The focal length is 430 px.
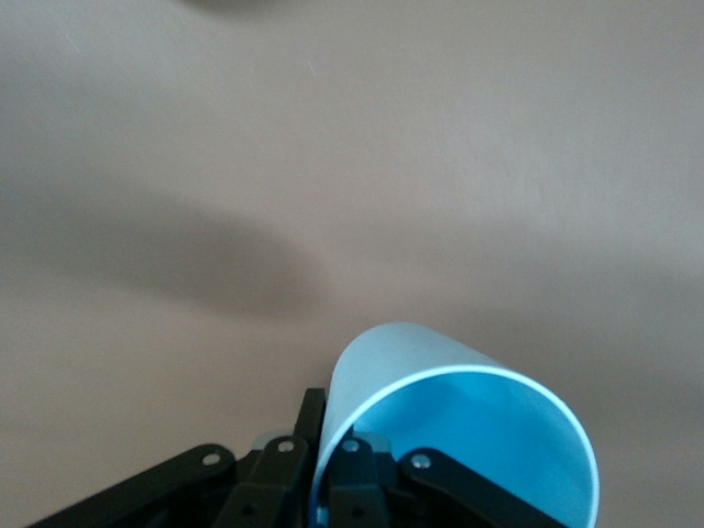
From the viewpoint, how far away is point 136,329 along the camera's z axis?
1.018 feet

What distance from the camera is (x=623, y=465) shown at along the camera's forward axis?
1.326ft

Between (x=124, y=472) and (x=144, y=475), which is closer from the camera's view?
(x=144, y=475)

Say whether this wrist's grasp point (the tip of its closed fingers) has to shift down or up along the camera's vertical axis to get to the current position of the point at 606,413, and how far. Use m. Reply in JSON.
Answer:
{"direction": "down", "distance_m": 0.068}

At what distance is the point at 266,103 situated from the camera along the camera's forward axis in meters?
0.275

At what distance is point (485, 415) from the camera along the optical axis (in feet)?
0.581

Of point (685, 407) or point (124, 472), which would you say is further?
point (685, 407)

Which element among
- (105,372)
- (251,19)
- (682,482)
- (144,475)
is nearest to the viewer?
(144,475)

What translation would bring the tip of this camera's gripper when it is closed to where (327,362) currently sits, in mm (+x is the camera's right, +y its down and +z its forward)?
(-12, 12, 172)

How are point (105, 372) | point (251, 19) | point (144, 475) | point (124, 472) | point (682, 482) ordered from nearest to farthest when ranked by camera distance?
point (144, 475)
point (251, 19)
point (105, 372)
point (124, 472)
point (682, 482)

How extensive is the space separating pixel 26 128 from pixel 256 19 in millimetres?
159

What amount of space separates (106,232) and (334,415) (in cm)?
23.5

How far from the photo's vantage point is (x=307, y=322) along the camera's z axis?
324mm

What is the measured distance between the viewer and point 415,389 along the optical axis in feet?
0.671

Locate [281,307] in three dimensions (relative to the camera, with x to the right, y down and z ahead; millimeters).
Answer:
(-55, 29, 318)

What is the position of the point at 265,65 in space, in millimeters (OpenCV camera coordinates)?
(-57, -128, 268)

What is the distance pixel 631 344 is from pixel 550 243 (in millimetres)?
127

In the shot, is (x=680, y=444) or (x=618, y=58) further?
(x=680, y=444)

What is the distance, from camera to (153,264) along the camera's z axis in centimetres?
29.7

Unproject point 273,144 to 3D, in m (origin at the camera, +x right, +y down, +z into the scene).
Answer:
(-0.054, -0.082, 0.282)

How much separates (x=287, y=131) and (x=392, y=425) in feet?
0.634

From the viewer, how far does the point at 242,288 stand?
12.20 inches

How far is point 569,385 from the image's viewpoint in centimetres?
36.9

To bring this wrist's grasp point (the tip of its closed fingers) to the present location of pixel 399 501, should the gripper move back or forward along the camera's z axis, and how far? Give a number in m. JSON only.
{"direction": "back", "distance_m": 0.056}

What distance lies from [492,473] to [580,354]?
0.239 metres

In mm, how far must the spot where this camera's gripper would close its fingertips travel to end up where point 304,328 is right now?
164

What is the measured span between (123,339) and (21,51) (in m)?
0.193
